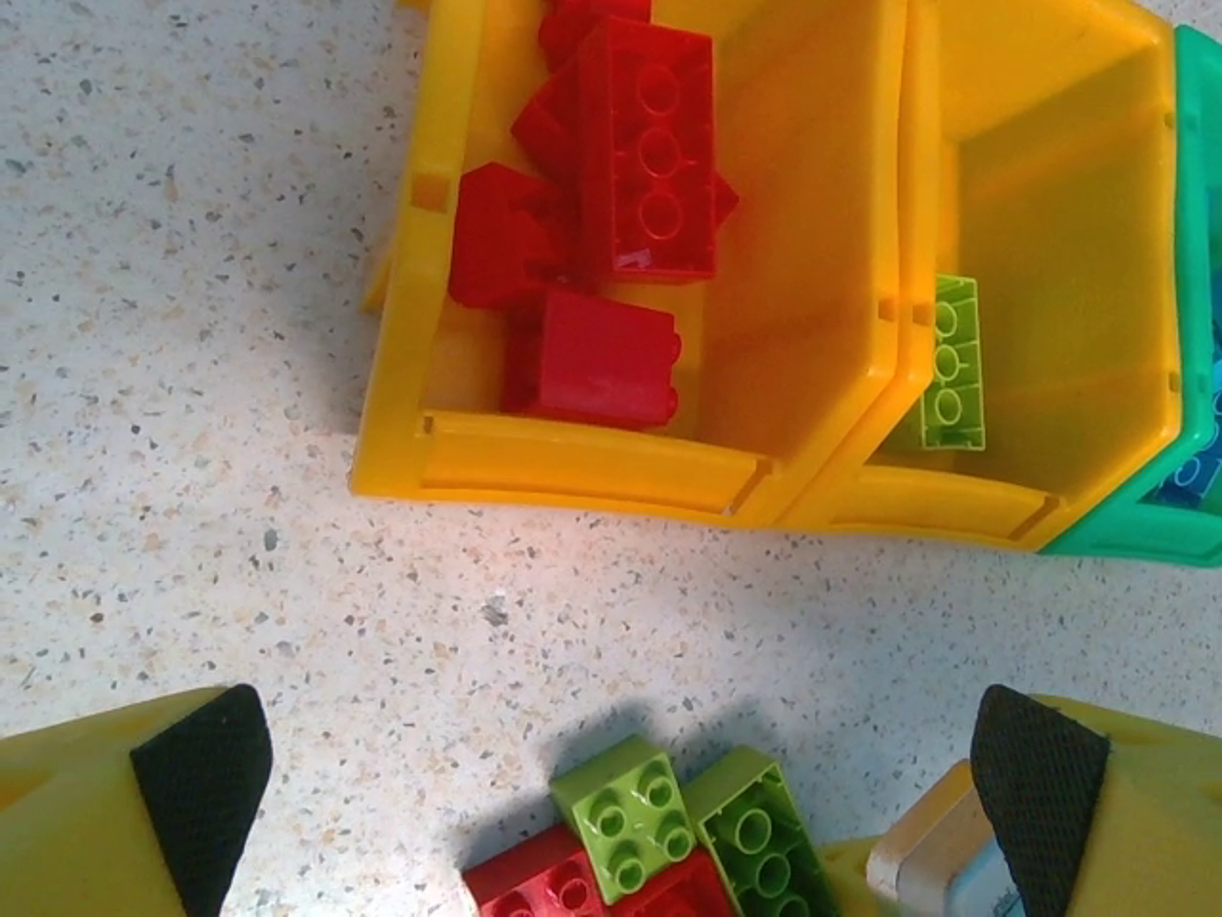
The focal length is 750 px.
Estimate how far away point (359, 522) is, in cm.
20.2
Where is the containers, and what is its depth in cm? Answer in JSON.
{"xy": [573, 459], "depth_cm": 18.6}
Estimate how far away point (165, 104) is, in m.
0.19
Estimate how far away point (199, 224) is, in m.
0.19
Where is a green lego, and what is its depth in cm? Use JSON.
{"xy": [951, 363], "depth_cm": 27.0}
